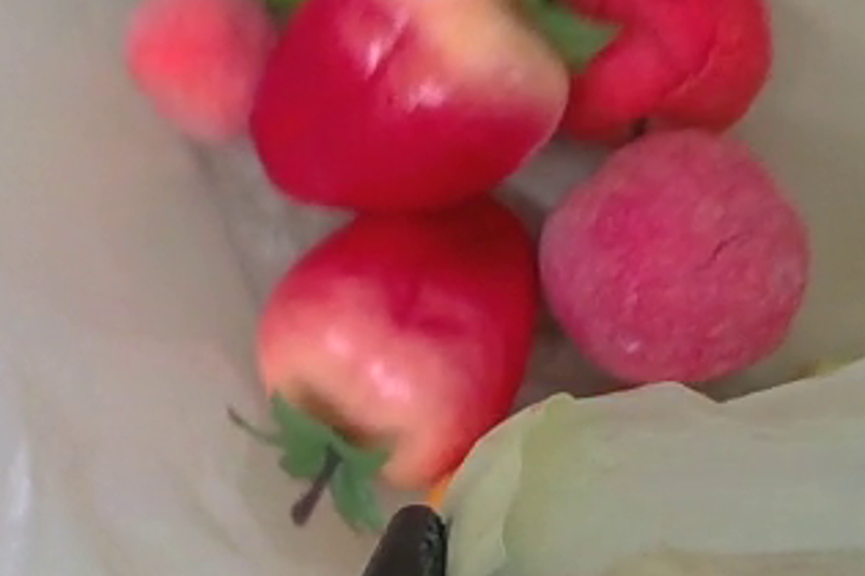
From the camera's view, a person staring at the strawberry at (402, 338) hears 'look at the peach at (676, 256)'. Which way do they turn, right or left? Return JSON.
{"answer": "right"}
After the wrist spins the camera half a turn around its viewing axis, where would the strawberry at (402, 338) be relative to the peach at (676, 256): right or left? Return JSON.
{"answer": "right"}
